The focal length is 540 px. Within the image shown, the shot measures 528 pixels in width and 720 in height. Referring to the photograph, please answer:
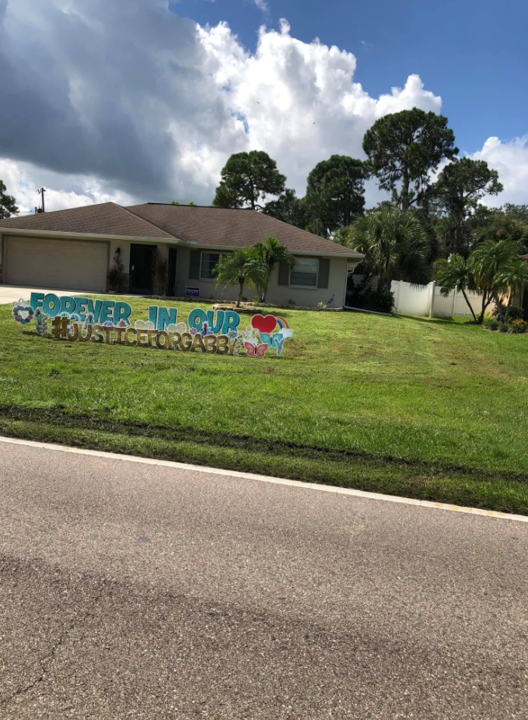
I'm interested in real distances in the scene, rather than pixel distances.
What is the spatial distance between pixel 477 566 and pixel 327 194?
49.5 metres

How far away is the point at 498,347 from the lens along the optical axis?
15.0 meters

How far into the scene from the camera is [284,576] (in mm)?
3428

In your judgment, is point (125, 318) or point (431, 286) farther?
point (431, 286)

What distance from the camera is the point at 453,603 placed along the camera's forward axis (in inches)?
127

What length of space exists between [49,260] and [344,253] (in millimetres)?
12690

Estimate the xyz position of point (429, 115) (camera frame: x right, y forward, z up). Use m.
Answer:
(13.77, 44.81, 20.30)

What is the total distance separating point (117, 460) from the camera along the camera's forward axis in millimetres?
5484

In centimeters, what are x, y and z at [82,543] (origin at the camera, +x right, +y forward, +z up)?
(-125, 369, -126)

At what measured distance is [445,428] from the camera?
6883 millimetres

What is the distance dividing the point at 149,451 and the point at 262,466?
1.24 metres

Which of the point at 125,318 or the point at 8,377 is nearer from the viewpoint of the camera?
the point at 8,377

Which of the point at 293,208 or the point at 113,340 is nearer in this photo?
the point at 113,340

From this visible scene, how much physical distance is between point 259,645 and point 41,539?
5.87ft

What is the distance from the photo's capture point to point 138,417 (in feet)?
22.2

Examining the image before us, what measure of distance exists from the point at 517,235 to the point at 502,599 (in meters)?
45.3

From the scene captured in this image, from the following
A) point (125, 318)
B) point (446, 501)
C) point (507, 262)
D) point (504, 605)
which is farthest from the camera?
point (507, 262)

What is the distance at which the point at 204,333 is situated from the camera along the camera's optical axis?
11492 millimetres

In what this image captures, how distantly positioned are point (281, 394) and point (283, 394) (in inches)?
1.5

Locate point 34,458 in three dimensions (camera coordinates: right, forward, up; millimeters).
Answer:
(-2289, 5379, -978)

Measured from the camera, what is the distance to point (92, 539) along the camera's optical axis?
12.4ft

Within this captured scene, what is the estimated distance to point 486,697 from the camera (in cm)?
250

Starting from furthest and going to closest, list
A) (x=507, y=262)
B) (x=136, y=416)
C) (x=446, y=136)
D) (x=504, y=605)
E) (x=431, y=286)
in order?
1. (x=446, y=136)
2. (x=431, y=286)
3. (x=507, y=262)
4. (x=136, y=416)
5. (x=504, y=605)
